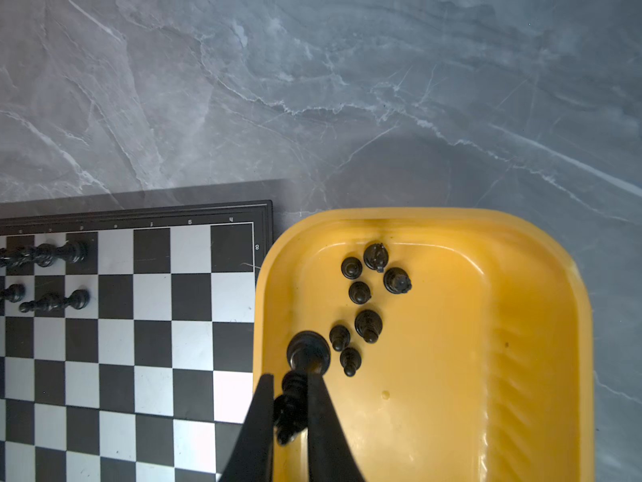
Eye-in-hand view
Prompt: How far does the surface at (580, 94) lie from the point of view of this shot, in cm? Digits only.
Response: 20.3

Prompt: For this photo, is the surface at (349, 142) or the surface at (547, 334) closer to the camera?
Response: surface at (547, 334)

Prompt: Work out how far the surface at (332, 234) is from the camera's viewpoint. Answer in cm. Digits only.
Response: 19.5

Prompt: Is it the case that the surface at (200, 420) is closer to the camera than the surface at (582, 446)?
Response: Nope.

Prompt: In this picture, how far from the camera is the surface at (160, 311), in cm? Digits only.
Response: 20.8

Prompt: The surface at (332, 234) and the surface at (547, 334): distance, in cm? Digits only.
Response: 12.7

